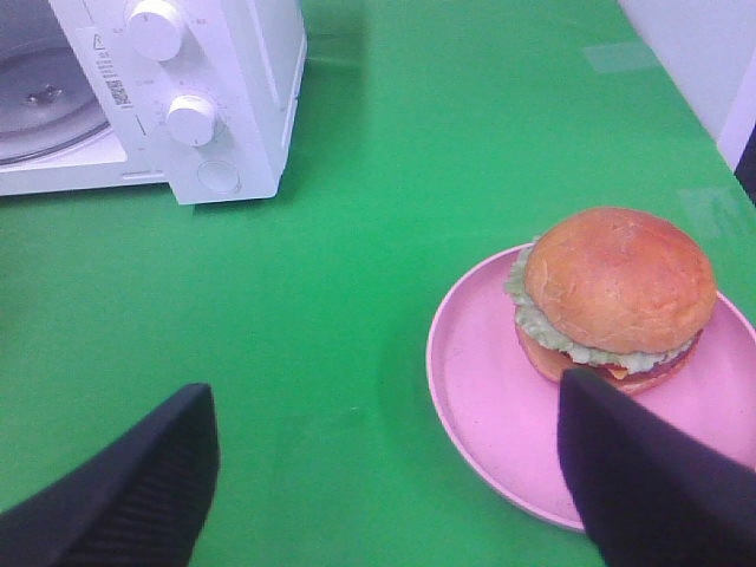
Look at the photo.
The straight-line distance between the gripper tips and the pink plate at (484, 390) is 0.291 m.
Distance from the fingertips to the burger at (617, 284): 0.251 m.
